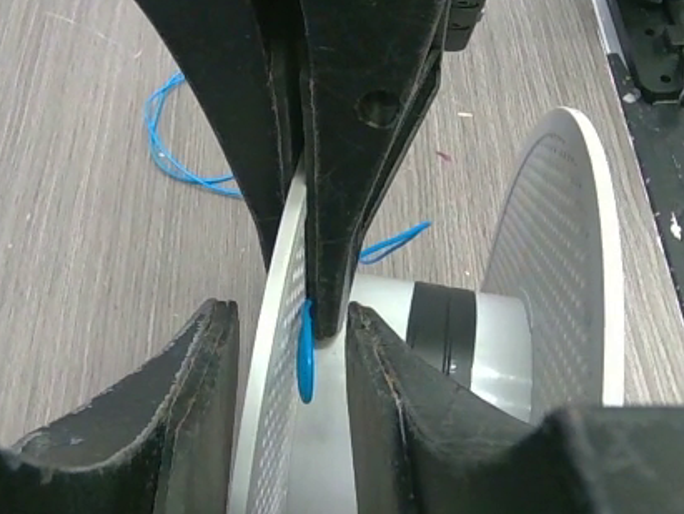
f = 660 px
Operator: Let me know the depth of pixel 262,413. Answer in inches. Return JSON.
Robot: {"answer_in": 5.2}
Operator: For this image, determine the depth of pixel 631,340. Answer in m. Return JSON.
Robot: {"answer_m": 0.342}
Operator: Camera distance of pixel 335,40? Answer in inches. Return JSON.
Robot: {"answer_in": 4.1}
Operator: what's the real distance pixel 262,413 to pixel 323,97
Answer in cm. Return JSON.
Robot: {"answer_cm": 6.3}
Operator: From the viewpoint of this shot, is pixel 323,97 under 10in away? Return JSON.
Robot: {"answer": true}
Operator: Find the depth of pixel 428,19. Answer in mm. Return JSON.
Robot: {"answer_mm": 98}
